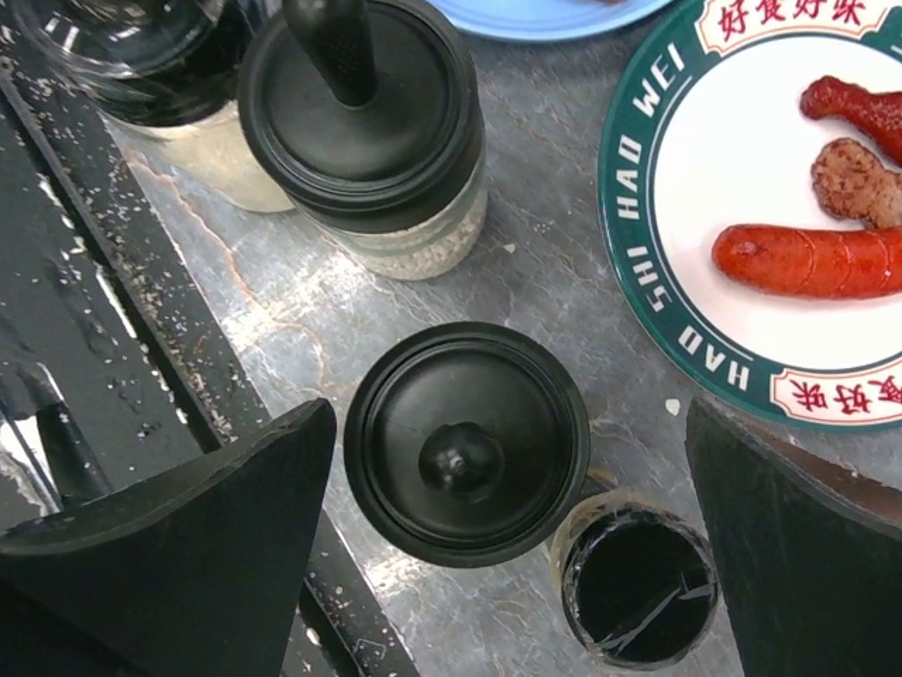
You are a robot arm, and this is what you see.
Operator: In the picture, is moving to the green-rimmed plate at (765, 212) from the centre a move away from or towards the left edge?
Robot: away from
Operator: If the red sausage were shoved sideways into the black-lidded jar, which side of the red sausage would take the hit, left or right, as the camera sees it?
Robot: left
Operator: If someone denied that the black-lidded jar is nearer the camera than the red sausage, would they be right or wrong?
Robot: wrong
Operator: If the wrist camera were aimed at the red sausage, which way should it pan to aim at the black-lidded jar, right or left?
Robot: left
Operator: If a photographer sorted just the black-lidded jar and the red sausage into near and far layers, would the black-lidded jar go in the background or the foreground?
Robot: the foreground
